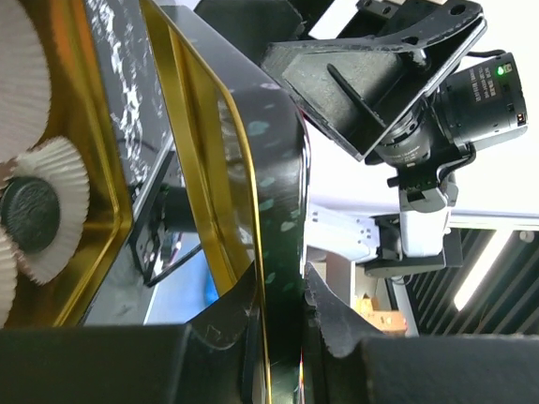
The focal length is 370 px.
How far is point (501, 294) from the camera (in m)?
2.884
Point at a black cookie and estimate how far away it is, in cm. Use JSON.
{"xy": [26, 214], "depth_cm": 20.4}
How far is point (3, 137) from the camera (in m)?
0.177
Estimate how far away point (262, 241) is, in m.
0.089
